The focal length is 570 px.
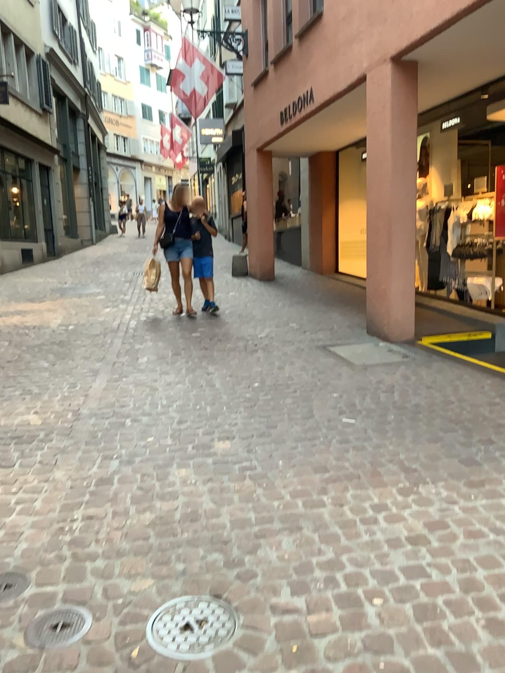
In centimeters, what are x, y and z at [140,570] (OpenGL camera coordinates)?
(-42, -88, -214)

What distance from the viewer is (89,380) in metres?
4.57

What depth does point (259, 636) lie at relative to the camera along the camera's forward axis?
1787 millimetres

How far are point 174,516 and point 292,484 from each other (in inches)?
23.8

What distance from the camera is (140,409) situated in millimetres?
3888

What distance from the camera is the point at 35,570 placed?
2161 mm

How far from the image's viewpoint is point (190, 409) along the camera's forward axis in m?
3.88

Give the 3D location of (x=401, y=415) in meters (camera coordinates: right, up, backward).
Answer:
(0.96, -0.51, -3.65)

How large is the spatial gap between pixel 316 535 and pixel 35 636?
1093 mm

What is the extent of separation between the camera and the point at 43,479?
289 centimetres

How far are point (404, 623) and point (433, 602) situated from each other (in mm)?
157

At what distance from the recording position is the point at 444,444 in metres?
3.17

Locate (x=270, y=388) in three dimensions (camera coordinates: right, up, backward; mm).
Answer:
(138, -399, -4306)

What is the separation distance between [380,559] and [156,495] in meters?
1.10

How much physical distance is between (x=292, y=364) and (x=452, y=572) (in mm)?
2957

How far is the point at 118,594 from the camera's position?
6.61 ft

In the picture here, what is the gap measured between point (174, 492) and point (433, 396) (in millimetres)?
2090

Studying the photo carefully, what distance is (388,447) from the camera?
10.4 ft
